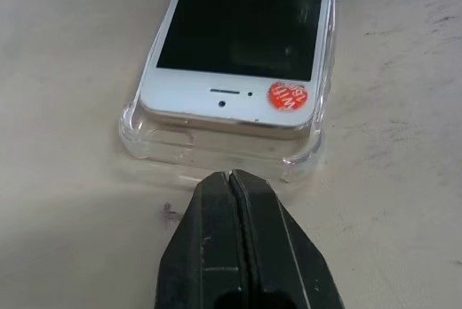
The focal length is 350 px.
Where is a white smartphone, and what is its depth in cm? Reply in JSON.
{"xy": [241, 44], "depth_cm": 11.5}
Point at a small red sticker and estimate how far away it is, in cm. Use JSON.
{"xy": [286, 97], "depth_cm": 10.5}
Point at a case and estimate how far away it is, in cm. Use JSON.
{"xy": [274, 153], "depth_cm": 10.3}
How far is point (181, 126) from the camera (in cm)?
11.2
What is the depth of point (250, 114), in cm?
10.5
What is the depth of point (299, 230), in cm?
7.2
